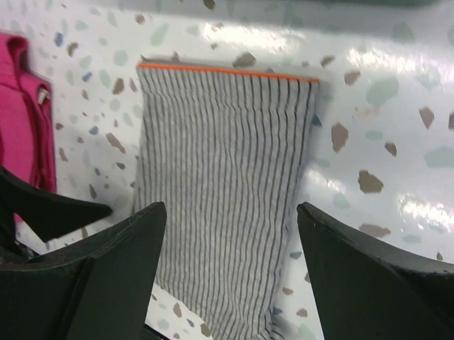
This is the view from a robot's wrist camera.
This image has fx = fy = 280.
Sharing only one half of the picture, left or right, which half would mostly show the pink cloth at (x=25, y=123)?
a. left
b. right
a
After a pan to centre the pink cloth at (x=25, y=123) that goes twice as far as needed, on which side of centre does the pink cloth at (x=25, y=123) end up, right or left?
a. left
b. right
b
